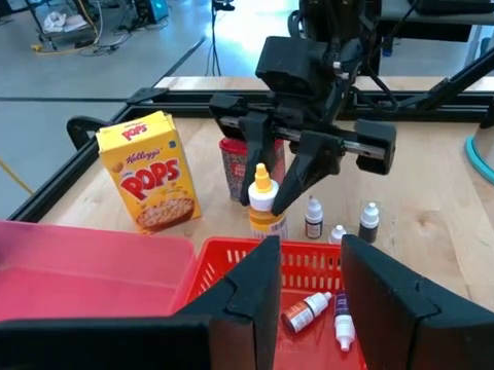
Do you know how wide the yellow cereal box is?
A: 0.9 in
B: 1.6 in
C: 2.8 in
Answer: C
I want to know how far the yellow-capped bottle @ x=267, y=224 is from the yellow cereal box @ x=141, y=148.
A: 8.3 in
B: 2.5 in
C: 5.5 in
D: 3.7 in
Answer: C
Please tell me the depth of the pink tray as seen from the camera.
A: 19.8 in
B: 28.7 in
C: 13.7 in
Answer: C
